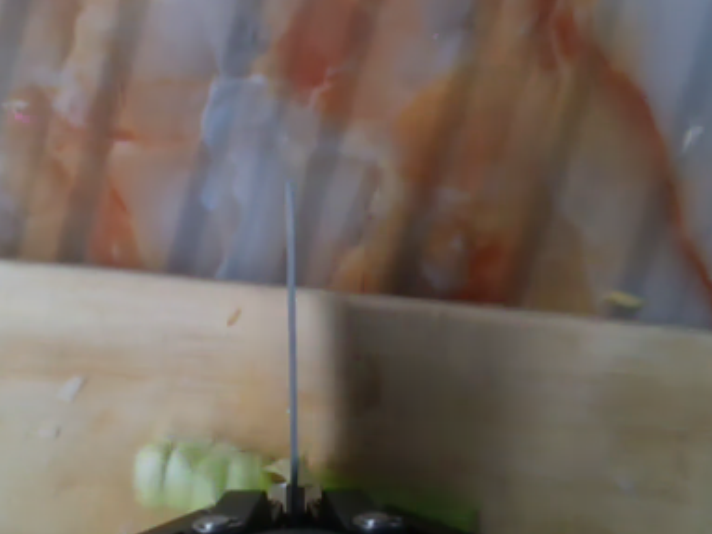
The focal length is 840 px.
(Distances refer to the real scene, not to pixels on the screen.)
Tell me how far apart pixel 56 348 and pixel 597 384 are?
188 mm

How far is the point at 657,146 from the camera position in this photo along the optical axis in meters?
0.305

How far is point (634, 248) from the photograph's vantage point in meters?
0.308

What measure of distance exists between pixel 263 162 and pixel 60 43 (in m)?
0.083

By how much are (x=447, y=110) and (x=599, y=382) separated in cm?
10.9

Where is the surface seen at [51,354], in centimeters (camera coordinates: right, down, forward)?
(-10.6, 3.0, 28.6)

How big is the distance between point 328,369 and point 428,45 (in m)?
0.119

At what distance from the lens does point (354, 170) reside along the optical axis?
0.303 meters

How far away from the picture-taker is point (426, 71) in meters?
0.300

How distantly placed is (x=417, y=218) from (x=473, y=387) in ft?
0.207

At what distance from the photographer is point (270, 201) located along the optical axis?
0.995 ft

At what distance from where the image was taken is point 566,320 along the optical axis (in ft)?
0.967

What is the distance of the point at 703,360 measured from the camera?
29.6 cm

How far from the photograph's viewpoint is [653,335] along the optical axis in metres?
0.296

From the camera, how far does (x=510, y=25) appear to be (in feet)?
0.983

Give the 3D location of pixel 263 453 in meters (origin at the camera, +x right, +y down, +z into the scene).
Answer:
(-0.033, 0.065, 0.294)

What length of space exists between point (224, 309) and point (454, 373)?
0.083 m

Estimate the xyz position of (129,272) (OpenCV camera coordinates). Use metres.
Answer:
(-0.079, 0.002, 0.289)
